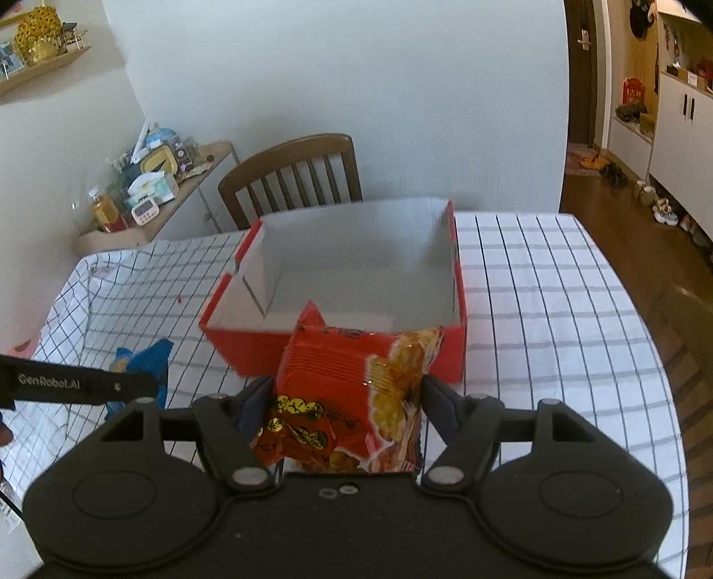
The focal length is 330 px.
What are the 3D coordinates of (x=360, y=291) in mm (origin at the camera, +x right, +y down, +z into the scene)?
(14, -18, 474)

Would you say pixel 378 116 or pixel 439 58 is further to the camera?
pixel 378 116

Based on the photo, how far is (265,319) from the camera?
0.477m

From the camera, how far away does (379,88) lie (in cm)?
94.1

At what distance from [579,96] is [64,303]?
3.389 meters

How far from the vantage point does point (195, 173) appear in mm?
981

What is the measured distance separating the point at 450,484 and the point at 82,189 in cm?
111.7

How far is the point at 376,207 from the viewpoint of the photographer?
0.434 metres

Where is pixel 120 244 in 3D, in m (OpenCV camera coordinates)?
(-0.624, -0.161, 0.735)

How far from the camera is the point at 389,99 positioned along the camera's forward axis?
965mm

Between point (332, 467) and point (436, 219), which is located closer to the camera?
point (332, 467)

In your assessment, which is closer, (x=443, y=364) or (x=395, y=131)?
(x=443, y=364)

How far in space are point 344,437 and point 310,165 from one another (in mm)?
1055

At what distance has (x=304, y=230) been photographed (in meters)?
0.479

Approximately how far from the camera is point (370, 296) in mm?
463

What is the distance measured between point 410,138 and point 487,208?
42.9cm

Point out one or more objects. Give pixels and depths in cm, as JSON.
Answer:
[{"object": "cluttered shelf", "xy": [147, 192], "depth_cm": 82.6}, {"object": "wooden chair", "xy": [294, 174], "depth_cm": 103.0}]

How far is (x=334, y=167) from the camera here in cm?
105.5
